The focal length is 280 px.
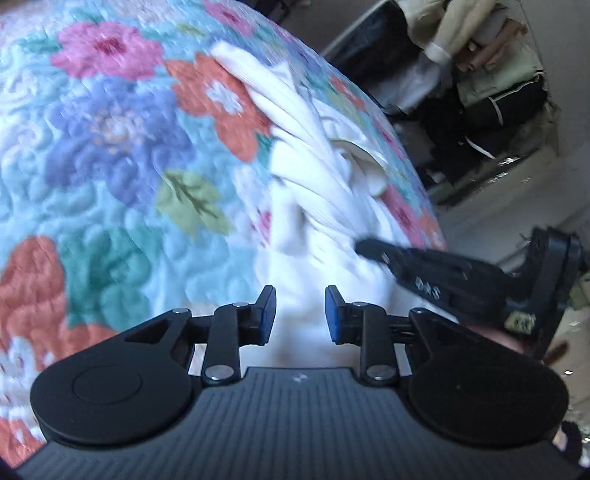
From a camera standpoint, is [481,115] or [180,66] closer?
[180,66]

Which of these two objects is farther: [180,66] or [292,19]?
[292,19]

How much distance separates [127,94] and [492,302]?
355 millimetres

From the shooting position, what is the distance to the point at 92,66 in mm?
189

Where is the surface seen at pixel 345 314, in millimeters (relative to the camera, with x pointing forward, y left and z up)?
(106, -19, -34)

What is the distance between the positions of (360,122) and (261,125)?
16.07 inches

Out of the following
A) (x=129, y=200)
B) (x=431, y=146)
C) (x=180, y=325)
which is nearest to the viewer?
(x=180, y=325)

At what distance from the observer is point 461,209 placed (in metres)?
3.050

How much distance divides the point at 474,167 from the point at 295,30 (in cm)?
137.4

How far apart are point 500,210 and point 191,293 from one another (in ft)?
11.187

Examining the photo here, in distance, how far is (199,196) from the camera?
0.741 ft

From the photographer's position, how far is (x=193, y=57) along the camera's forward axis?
0.313 m

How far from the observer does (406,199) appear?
59.4cm

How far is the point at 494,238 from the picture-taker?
8.199 ft

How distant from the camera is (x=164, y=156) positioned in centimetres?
21.5

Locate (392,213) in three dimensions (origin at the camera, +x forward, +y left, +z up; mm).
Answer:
(506, -180, 28)

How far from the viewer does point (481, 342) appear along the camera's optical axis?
64mm

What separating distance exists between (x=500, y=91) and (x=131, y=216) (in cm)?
167.1

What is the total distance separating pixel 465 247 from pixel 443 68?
7.565 feet

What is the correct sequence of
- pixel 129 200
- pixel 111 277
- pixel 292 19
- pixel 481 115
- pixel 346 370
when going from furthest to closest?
pixel 481 115, pixel 292 19, pixel 129 200, pixel 111 277, pixel 346 370

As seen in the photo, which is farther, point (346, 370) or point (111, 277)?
point (111, 277)

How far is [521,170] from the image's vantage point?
97.15 inches

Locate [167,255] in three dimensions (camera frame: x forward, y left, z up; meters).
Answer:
(0.184, 0.095, -0.019)
